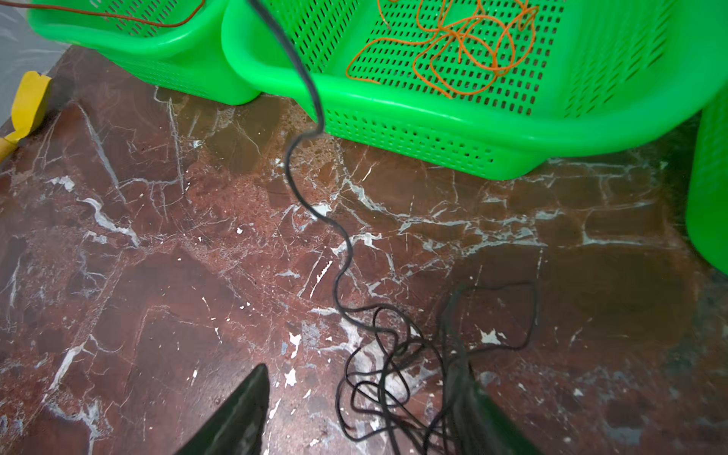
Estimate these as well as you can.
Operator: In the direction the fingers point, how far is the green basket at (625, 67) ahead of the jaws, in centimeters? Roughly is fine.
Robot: 10 centimeters
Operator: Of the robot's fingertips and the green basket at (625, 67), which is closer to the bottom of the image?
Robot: the robot's fingertips
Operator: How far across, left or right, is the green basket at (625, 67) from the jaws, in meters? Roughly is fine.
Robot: right by 0.15 meters
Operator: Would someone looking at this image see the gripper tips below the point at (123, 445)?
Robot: no
